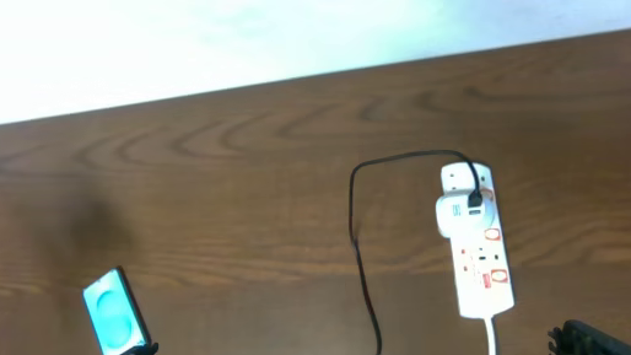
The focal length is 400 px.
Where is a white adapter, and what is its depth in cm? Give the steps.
Location: (469, 225)
Endpoints: (457, 164), (487, 317)
Size in pixels = sqrt((487 - 457)^2 + (317 - 164)^2) = 156 px
Real size ≈ 20.6 cm
Distance = focal length * real size / size in pixels = 400 * 20.6 / 156 = 52.8 cm
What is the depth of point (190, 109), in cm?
72.2
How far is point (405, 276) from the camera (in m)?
0.540
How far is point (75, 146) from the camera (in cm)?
75.6
